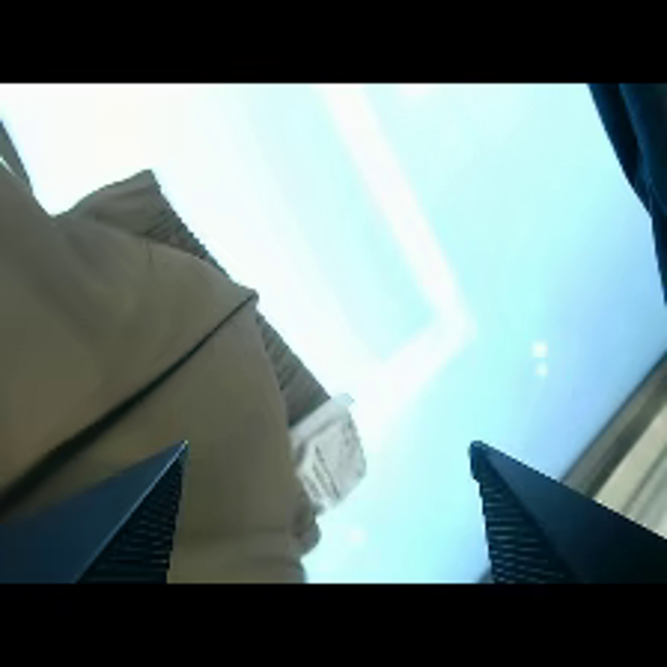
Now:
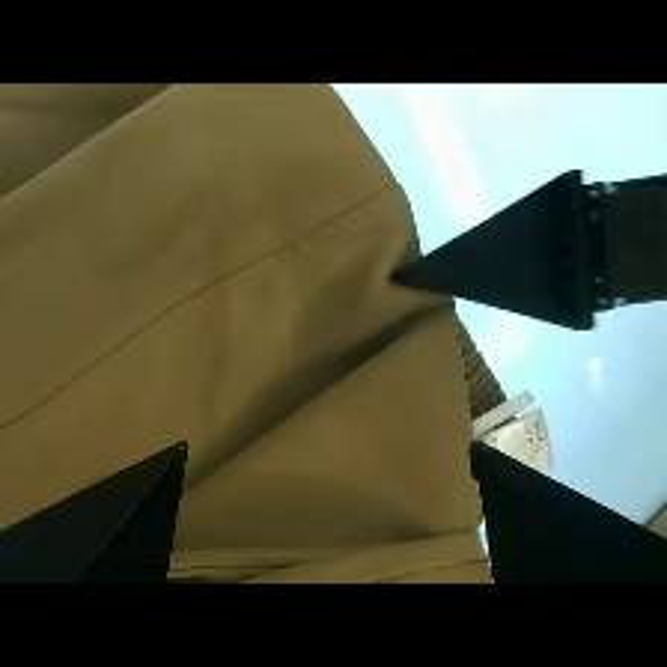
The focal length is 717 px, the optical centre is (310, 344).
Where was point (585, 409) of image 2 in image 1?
[445, 398]
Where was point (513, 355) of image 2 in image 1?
[361, 351]
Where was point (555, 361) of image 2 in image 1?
[407, 353]
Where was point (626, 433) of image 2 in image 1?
[492, 418]
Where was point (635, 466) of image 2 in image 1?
[505, 450]
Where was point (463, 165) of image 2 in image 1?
[283, 162]
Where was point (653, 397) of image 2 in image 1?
[518, 380]
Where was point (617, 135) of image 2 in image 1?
[452, 121]
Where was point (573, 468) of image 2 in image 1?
[438, 460]
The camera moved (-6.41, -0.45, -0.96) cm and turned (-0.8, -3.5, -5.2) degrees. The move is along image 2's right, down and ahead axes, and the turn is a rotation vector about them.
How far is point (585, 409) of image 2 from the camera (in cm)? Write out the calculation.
In image 1: (445, 398)
Lens distortion: small
Corrected for the turn = (445, 398) rotated by (0.8, 3.5, 5.2) degrees = (486, 403)
Parallax in x = 486 - 585 = -99 px
Pixels from centre = 486 - 310 = 176 px
Depth = (focal length · move right - pixels from centre · move ahead) / parallax = (717 · (-6.41) - 176 · (-0.96)) / (-99) = (-4595.97 - (-168.96)) / (-99) = -4427.01 / (-99) = 44.7 cm
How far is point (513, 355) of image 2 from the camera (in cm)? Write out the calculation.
In image 1: (361, 351)
Lens distortion: small
Corrected for the turn = (361, 351) rotated by (0.8, 3.5, 5.2) degrees = (405, 348)
Parallax in x = 405 - 513 = -108 px
Pixels from centre = 405 - 310 = 95 px
Depth = (focal length · move right - pixels from centre · move ahead) / parallax = (717 · (-6.41) - 95 · (-0.96)) / (-108) = (-4595.97 - (-91.2)) / (-108) = -4504.77 / (-108) = 41.7 cm
